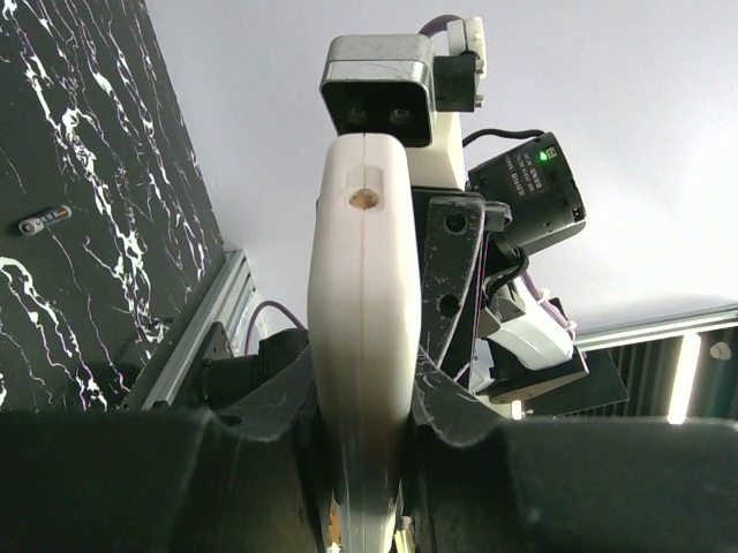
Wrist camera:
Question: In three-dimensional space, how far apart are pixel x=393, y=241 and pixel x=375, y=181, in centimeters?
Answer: 1.6 centimeters

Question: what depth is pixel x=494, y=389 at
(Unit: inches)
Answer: 20.9 inches

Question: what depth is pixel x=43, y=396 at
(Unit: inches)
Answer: 11.0 inches

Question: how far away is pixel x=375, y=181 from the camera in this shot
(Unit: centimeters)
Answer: 8.2 centimeters

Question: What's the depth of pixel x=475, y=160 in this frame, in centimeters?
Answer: 71.4 centimeters

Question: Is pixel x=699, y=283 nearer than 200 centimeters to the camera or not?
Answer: yes

